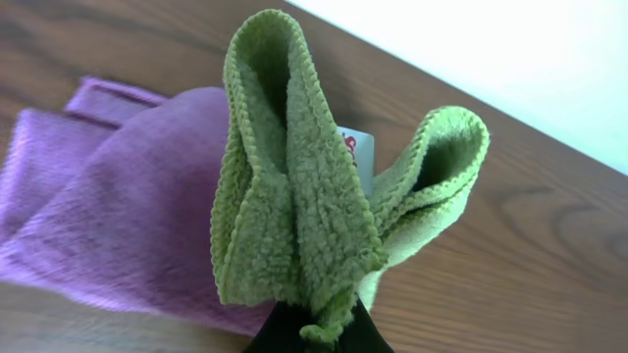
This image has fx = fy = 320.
Question: Estimate how far the spot at pixel (307, 278) lies from the spot at pixel (153, 217) in the physical scene. I need it in centimetres. Leave out the unit.
Answer: 10.5

Question: What distance separates the spot at pixel (512, 258) from the camera? I need it in centimetres. Leave out the unit.
Answer: 29.8

Question: Now find how far the spot at pixel (404, 69) is from the spot at pixel (133, 255). I need it in centimetres. Leave out the unit.
Answer: 25.8

